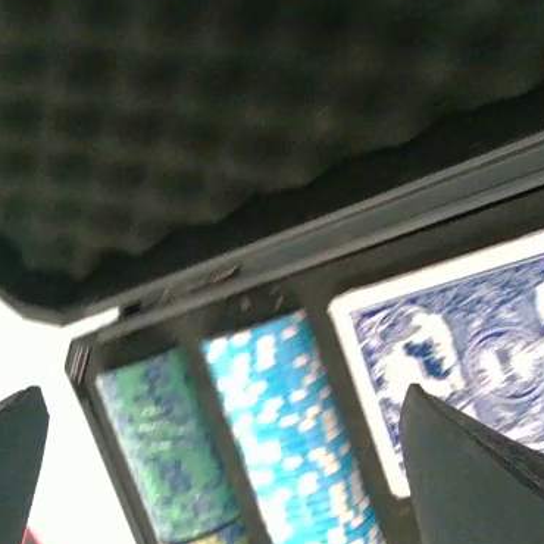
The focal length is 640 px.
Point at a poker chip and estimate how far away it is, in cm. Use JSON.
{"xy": [266, 372], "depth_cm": 20.4}
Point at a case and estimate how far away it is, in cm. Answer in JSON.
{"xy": [188, 153], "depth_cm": 20.3}
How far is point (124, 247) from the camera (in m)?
0.237
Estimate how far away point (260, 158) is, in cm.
19.9
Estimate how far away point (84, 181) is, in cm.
21.8
